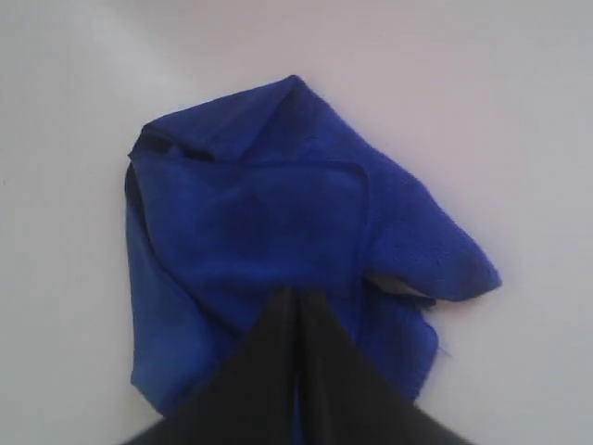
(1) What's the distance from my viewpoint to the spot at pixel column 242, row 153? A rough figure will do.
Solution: 33 centimeters
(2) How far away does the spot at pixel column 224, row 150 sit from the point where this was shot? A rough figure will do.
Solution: 33 centimeters
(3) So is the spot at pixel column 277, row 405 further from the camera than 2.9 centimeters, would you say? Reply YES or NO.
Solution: YES
